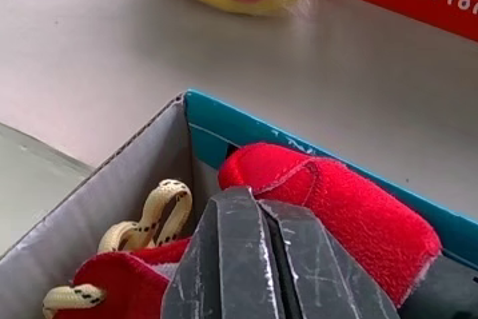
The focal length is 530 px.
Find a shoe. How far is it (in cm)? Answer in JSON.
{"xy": [394, 244], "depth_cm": 10.3}
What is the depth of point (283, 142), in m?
0.151
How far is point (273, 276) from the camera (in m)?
0.070
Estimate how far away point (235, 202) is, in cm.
9.3
